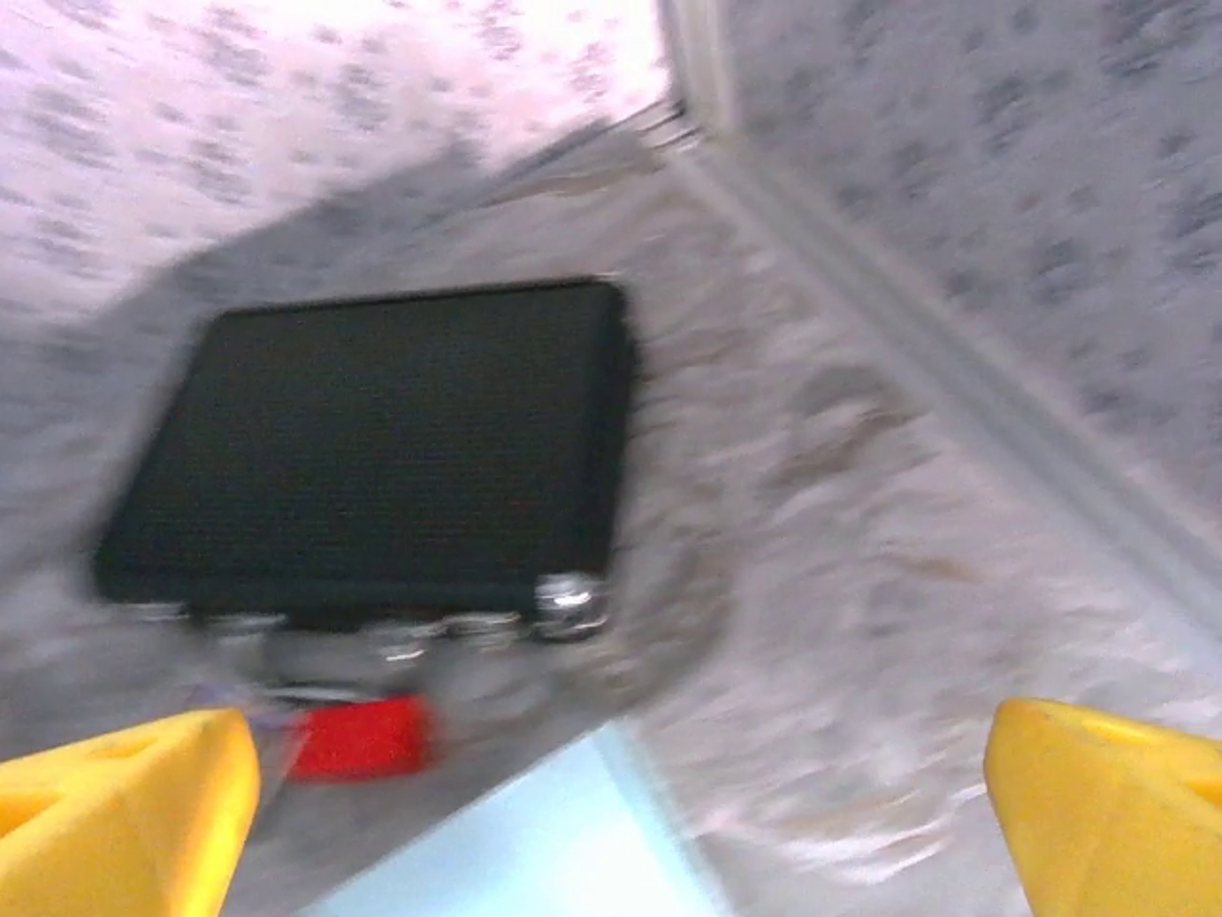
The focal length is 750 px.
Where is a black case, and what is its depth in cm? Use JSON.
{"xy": [358, 459], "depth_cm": 38.6}
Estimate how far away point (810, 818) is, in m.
0.310
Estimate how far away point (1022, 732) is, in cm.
8.7
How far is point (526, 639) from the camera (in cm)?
38.0
